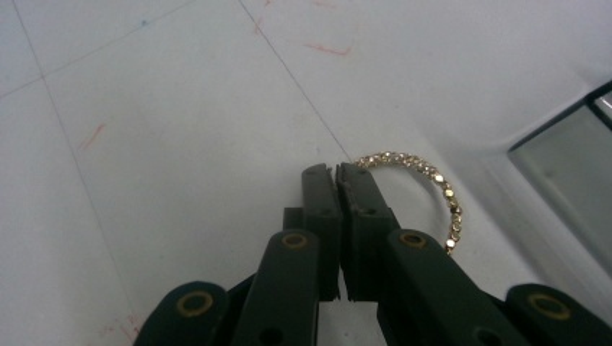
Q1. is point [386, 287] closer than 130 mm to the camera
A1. Yes.

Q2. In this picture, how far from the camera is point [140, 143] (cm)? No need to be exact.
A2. About 12 cm.

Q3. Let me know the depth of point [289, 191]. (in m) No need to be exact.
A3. 0.11 m.

